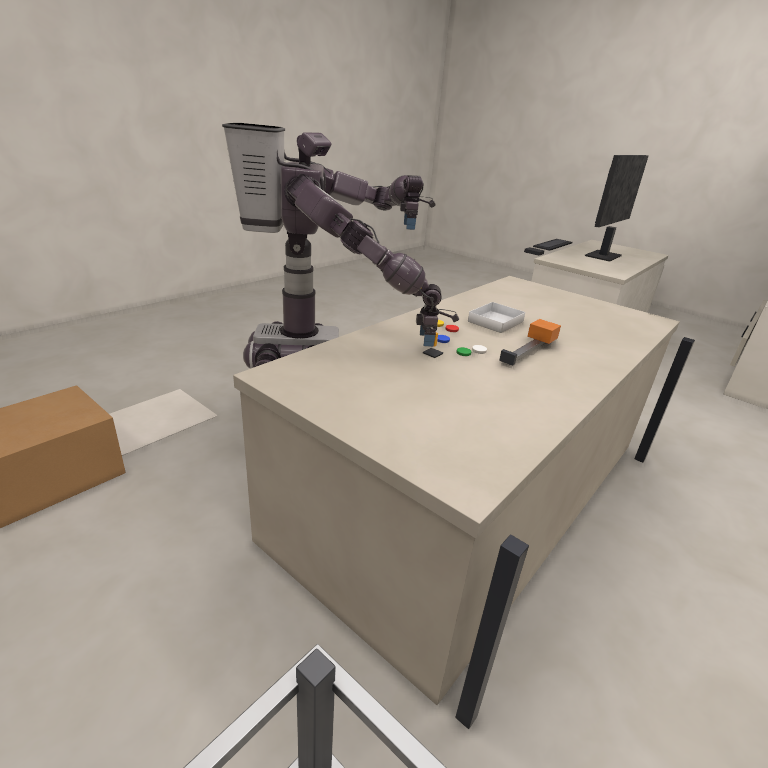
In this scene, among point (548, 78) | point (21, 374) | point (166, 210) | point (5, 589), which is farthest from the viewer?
point (548, 78)

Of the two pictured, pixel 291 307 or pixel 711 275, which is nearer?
pixel 291 307

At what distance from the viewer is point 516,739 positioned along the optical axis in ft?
4.728

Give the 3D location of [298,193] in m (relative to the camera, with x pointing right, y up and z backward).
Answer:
(-0.330, 0.735, -1.867)

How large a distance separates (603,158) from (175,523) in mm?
5432

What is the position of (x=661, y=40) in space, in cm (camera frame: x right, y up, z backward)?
(262.0, 324.3, -457.1)

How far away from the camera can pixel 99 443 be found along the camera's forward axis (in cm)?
217.9

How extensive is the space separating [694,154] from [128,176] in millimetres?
5118

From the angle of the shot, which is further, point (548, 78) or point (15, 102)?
point (548, 78)

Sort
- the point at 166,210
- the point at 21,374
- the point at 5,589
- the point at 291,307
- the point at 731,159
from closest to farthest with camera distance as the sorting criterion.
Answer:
the point at 5,589 < the point at 291,307 < the point at 21,374 < the point at 166,210 < the point at 731,159

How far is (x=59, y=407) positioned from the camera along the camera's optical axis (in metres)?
2.220

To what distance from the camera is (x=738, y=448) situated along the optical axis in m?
2.920

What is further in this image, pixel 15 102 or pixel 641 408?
pixel 15 102

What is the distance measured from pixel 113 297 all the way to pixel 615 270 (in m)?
3.975

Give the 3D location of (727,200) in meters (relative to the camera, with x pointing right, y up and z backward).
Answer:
(3.289, 1.757, -4.636)

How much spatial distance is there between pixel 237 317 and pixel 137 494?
2.220 metres

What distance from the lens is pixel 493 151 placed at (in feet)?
19.552

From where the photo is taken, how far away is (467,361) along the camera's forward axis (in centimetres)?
186.8

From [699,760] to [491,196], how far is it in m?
5.904

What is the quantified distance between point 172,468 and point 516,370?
170.9 cm

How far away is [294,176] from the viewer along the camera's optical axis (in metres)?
1.970

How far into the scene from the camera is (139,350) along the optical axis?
11.412 ft

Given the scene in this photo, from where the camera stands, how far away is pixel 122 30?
3.412 metres
